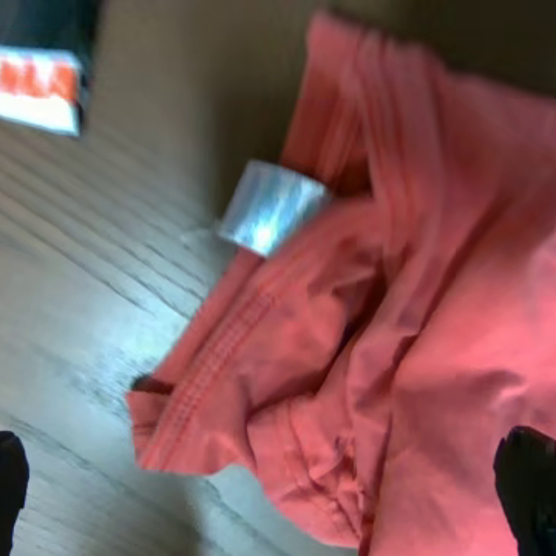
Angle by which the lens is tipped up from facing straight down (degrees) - 12 deg
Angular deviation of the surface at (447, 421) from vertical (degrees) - 70 deg
